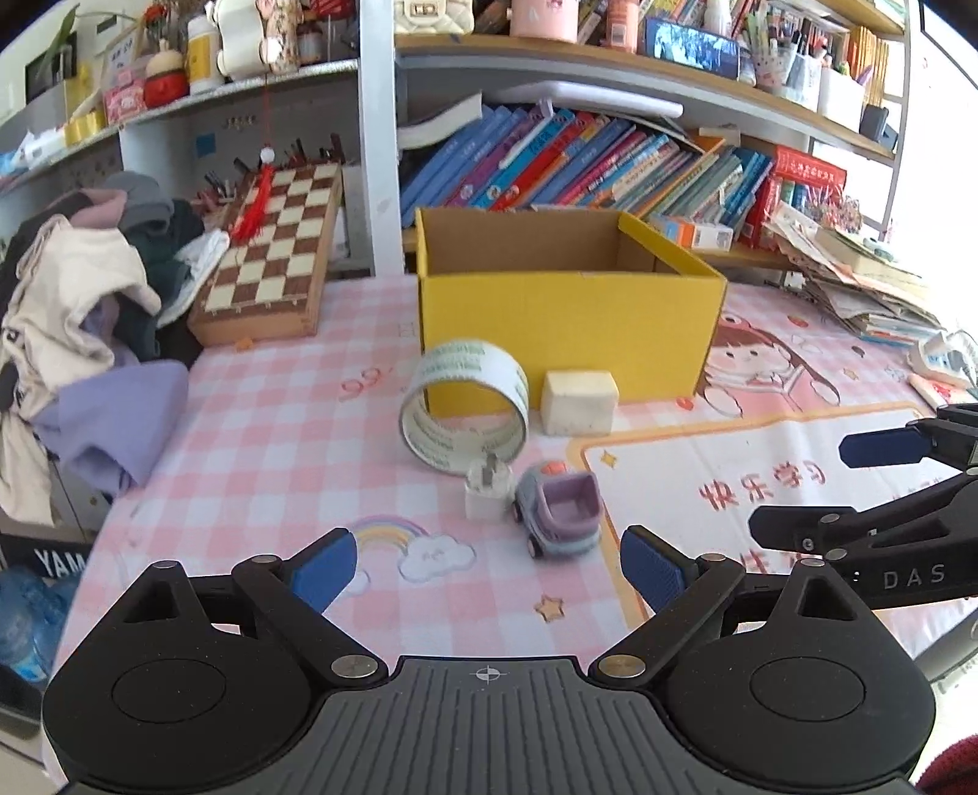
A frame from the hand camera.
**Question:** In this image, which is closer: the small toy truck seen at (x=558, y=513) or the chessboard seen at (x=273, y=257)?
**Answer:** Should be the small toy truck.

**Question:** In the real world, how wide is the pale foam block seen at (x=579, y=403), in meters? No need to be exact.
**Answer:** I'd put it at 0.06 m.

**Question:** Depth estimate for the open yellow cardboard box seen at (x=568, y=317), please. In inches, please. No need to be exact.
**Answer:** That's 13 in.

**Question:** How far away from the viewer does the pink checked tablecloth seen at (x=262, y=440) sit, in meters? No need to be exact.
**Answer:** Roughly 0.33 m.

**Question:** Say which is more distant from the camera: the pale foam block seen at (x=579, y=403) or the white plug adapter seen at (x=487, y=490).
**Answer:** The more distant is the pale foam block.

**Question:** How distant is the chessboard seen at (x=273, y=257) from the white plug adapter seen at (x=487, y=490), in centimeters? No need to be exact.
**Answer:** ~38 cm

